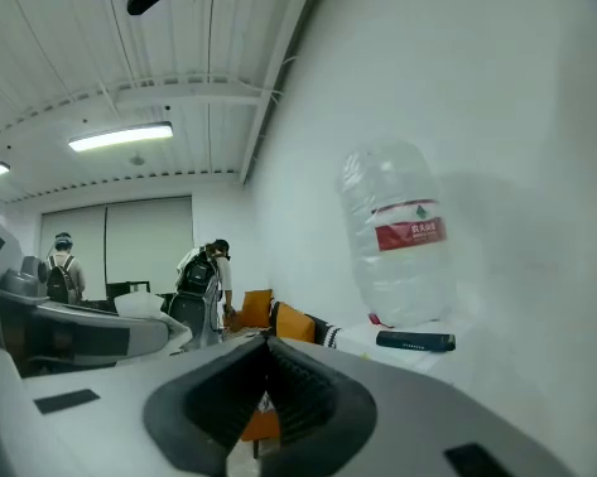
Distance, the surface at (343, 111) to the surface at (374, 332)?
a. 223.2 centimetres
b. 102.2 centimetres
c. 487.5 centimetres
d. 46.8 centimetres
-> b
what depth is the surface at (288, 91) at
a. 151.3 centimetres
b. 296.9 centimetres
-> a
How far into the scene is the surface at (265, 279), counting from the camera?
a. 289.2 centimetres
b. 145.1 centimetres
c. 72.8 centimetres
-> a
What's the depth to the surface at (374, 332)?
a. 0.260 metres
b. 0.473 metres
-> b
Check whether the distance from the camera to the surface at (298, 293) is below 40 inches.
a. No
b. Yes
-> a
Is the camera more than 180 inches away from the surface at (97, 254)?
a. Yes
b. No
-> b
